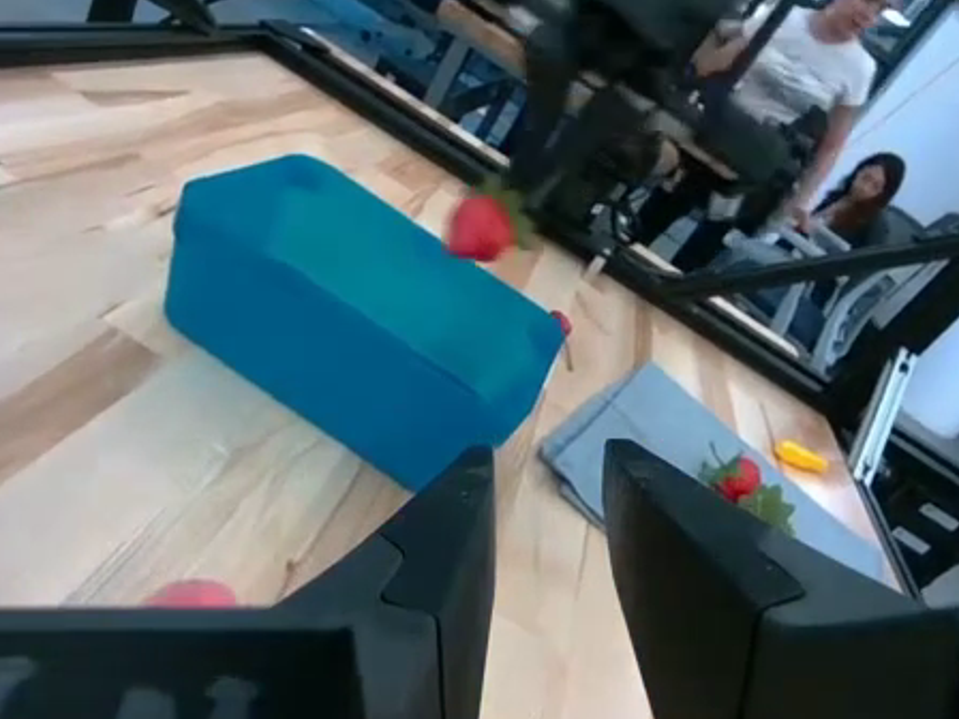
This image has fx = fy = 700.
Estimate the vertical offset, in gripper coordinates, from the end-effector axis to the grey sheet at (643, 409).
0.164 m down.

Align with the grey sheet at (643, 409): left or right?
right

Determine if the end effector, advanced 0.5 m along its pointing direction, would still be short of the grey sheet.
No.

